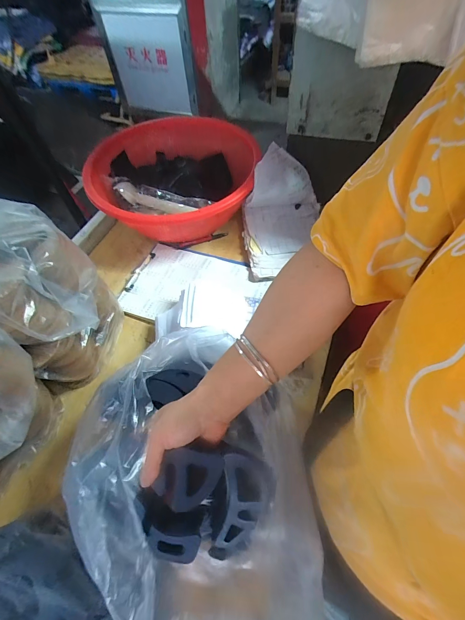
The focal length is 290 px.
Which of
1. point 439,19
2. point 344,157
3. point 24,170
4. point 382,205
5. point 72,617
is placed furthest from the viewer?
point 24,170

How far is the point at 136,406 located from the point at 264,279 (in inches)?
16.95

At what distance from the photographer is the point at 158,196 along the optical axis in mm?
716

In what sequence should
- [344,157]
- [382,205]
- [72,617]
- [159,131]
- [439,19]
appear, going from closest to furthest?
1. [382,205]
2. [72,617]
3. [439,19]
4. [344,157]
5. [159,131]

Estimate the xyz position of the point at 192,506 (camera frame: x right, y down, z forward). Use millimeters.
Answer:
(-38, 188, 282)

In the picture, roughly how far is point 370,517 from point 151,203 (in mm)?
707

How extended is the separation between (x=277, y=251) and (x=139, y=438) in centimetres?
52.6

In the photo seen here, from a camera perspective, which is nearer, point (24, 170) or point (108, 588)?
point (108, 588)

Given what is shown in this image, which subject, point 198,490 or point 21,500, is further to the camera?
point 21,500

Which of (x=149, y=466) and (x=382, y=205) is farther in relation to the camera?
(x=149, y=466)

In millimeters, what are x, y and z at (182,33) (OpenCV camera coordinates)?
(-324, -1806, 1924)

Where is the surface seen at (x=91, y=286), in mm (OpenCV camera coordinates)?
(-246, -41, 513)

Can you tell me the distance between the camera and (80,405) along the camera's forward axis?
0.531 m

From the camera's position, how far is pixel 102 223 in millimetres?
775

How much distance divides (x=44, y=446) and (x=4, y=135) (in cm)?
102.3

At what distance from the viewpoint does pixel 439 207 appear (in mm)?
176

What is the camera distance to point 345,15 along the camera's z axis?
1.567 ft

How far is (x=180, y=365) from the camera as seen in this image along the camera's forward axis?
1.195ft

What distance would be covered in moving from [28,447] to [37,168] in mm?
1016

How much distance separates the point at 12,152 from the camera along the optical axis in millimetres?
1011

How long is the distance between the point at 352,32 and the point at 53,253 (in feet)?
1.964

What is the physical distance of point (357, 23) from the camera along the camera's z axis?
1.574 ft

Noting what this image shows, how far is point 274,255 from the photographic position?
2.257 ft
